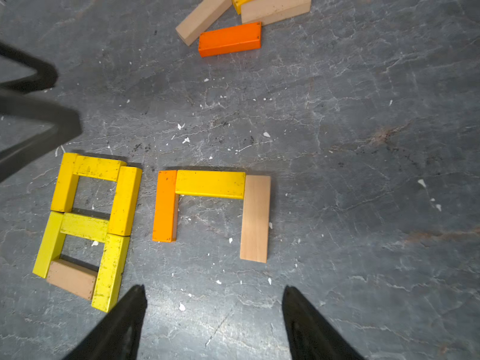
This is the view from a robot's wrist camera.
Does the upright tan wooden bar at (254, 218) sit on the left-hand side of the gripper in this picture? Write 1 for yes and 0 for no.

0

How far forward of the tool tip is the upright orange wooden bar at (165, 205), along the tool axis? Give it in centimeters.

16.0cm

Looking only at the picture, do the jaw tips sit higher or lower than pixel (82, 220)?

lower

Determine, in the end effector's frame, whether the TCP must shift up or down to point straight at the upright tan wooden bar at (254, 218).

down

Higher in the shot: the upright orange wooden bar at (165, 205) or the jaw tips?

the upright orange wooden bar at (165, 205)

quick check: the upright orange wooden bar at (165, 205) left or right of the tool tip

left

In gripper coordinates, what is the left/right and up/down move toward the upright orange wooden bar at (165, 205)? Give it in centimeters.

7.0cm left, 5.8cm down

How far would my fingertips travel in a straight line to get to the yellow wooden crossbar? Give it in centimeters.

16.3cm

